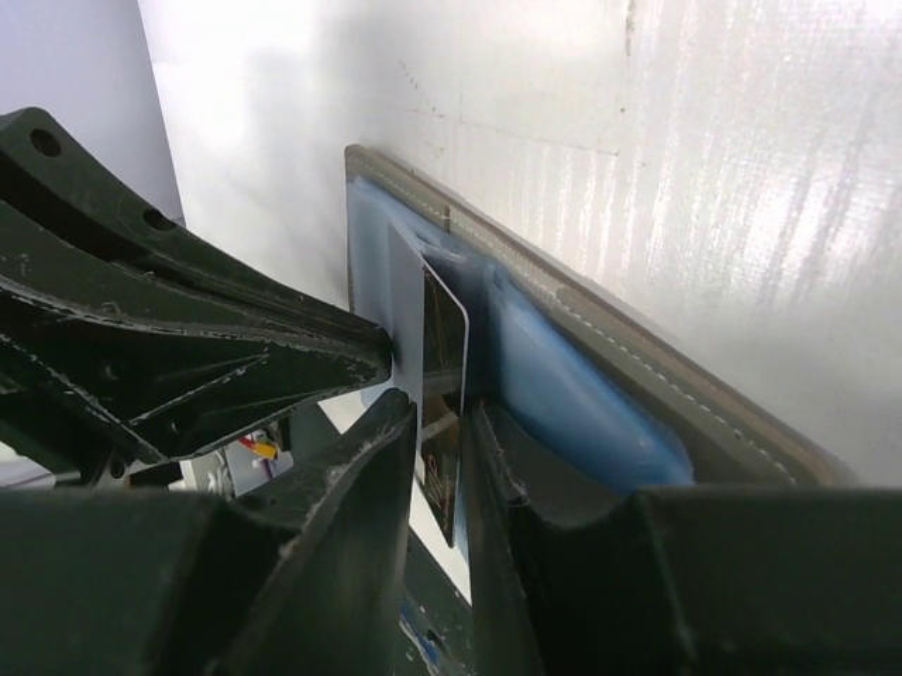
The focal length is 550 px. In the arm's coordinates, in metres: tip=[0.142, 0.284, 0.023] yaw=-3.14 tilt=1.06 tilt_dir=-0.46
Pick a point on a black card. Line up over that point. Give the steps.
Black card: at (446, 359)
Going straight down, the gripper lands at: (448, 402)
Error right in the image ≈ -0.001 m
Error up in the image ≈ 0.013 m
Image right, in the arm's axes = (cos(yaw), sin(yaw)) = (cos(-3.14), sin(-3.14)) = (-1.000, -0.002)
Image up, in the arm's axes = (-sin(yaw), cos(yaw)) = (0.002, -1.000)
Move = error right × image right + error up × image up = -0.001 × (-1.000, -0.002) + 0.013 × (0.002, -1.000) = (0.001, -0.013) m
Target = tip + move = (0.142, 0.284) + (0.001, -0.013) = (0.143, 0.271) m
Length of the move = √(0.001² + (-0.013)²) = 0.013 m
Already lined up (within 0.02 m)? 0.013 < 0.02, so yes
